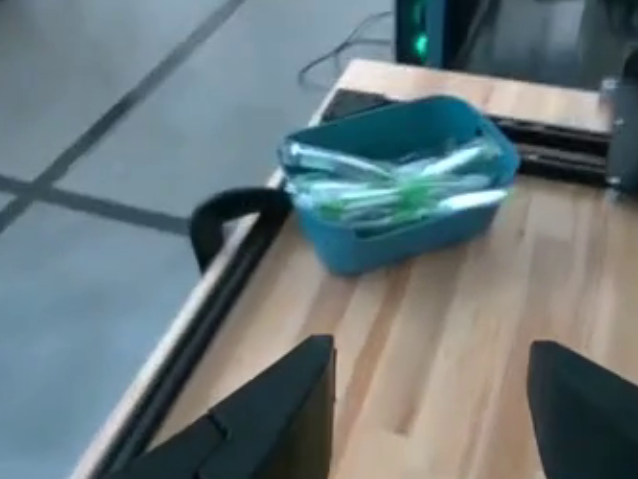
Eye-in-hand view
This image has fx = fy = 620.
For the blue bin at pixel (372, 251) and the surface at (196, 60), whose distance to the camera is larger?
Between the blue bin at pixel (372, 251) and the surface at (196, 60), the one lying at greater depth is the surface at (196, 60).
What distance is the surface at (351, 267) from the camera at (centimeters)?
The surface at (351, 267) lies at roughly 56.4 cm from the camera.
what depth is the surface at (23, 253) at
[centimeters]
The surface at (23, 253) sits 198.5 cm from the camera.
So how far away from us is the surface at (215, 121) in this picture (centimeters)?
Along the camera's viewing axis, the surface at (215, 121) is 243.5 cm out.
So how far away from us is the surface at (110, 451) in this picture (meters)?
The surface at (110, 451) appears at a camera distance of 0.455 m.
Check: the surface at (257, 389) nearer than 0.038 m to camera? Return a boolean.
false
